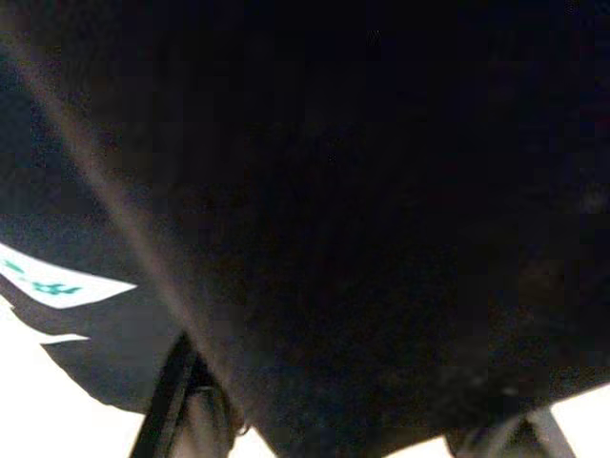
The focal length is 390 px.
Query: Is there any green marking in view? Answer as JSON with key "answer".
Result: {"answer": "yes"}
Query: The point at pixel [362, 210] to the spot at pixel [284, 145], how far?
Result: 1.8 cm.
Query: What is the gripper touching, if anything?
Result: Possibly a large dark object; unclear
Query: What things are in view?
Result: Large dark object, dark item with white-and-green patch, gripper fingers
